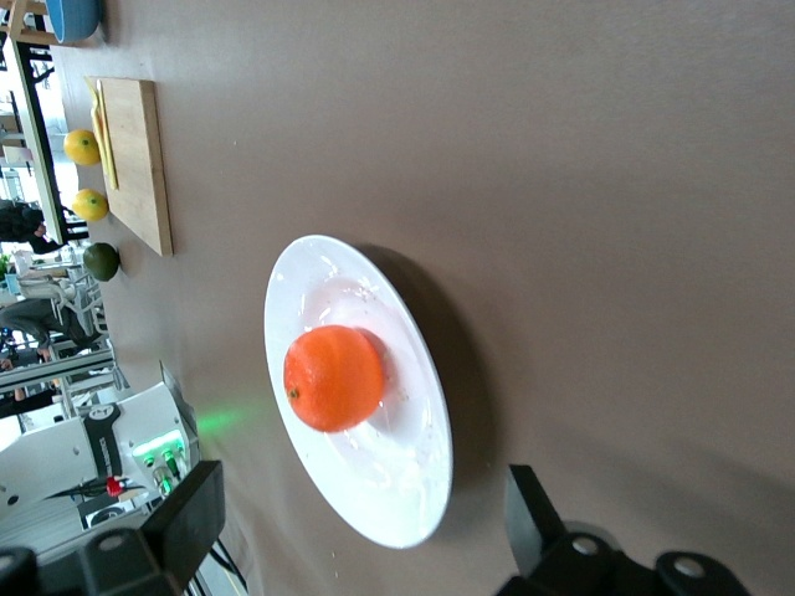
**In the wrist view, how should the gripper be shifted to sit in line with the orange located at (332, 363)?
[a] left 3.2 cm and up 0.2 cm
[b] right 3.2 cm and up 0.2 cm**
[a]

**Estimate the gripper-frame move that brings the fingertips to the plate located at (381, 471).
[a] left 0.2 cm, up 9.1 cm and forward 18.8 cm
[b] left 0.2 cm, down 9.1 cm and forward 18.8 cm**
[b]

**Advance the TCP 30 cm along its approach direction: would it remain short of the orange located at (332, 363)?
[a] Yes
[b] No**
[b]

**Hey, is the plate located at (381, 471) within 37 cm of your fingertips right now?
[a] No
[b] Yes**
[b]

